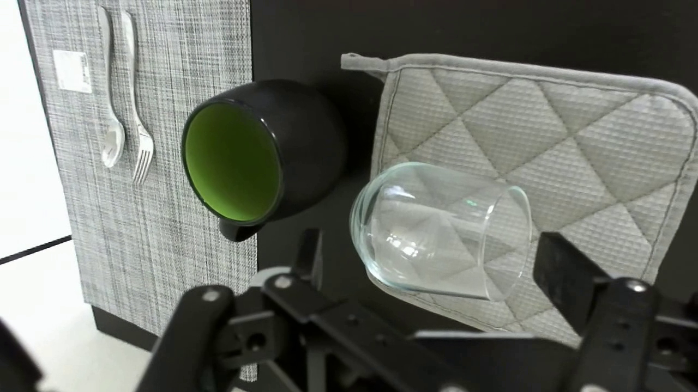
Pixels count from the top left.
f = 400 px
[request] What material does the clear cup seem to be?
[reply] Glass
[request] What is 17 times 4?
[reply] 17 times 4 is 68.
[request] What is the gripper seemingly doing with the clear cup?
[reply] Grasping
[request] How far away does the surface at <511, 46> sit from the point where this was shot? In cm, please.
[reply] 26.7
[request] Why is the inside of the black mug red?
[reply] It's green, not red.
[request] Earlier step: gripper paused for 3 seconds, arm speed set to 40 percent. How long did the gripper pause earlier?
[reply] 3 seconds
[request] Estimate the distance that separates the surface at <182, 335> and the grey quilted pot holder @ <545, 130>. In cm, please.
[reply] 25.7
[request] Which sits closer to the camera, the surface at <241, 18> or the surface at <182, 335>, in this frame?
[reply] surface at <182, 335>
